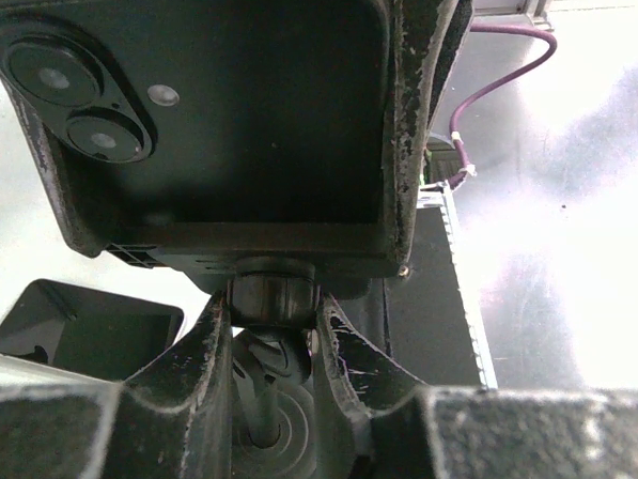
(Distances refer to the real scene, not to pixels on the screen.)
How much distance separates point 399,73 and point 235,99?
0.097 feet

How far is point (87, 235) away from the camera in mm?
110

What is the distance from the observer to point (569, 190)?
42.5 cm

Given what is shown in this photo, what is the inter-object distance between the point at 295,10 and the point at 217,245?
0.060 meters

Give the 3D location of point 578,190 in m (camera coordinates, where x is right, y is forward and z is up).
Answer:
(0.231, 0.424, 0.043)

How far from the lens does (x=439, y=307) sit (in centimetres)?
35.2

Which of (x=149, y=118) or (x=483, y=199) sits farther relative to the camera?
(x=483, y=199)

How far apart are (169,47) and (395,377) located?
6.5 centimetres

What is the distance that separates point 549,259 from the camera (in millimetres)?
378

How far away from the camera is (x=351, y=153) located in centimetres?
9.4

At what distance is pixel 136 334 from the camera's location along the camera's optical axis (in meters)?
0.345

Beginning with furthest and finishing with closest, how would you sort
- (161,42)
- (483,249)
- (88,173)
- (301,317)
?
1. (483,249)
2. (301,317)
3. (88,173)
4. (161,42)

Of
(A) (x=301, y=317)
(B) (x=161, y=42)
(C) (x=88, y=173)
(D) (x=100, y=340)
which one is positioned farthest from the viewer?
(D) (x=100, y=340)

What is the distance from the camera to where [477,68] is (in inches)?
22.02

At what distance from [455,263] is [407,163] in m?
0.303

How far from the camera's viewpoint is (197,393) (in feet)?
0.229

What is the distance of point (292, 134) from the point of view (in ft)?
0.294

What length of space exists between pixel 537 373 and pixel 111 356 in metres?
0.303

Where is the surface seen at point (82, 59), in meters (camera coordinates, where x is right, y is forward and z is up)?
(-0.039, 0.074, 0.030)

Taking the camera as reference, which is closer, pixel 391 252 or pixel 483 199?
pixel 391 252

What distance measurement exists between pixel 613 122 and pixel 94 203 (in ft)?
1.730

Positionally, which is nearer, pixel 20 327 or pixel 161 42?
pixel 161 42

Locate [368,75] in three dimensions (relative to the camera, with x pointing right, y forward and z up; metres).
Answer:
(0.008, 0.081, 0.028)
